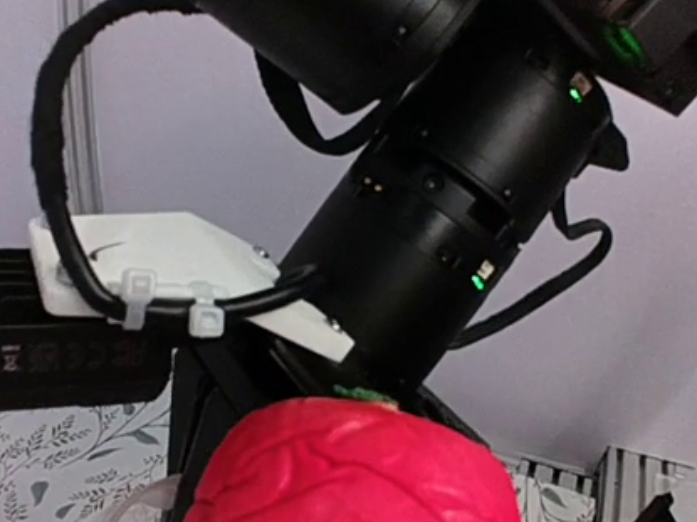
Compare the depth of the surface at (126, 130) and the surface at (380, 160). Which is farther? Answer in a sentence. The surface at (126, 130) is further away.
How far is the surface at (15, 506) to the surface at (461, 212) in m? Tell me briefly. approx 0.533 meters
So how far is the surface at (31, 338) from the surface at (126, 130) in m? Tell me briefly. Straight line: 0.646 meters.
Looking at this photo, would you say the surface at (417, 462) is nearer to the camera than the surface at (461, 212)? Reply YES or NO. YES
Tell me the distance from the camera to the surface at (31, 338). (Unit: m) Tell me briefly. 0.097 meters.
